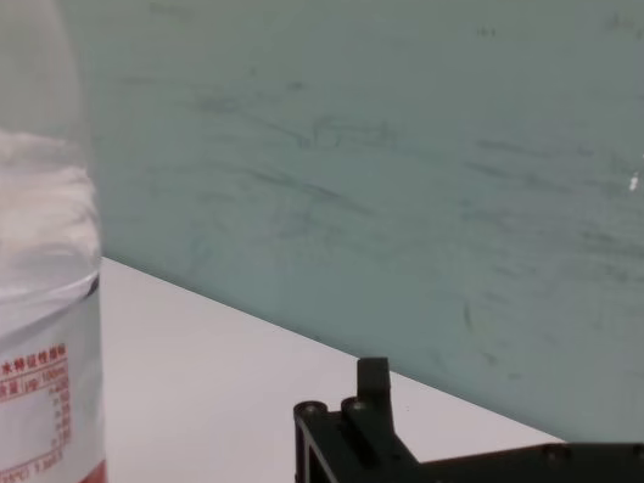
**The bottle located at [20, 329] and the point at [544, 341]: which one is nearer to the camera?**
the bottle located at [20, 329]

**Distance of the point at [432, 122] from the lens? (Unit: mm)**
397 mm

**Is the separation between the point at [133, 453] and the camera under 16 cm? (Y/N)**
N

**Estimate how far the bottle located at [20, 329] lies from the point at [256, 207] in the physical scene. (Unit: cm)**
39.7 cm

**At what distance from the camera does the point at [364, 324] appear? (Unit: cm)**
45.5 cm

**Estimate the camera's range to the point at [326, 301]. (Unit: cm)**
47.7 cm

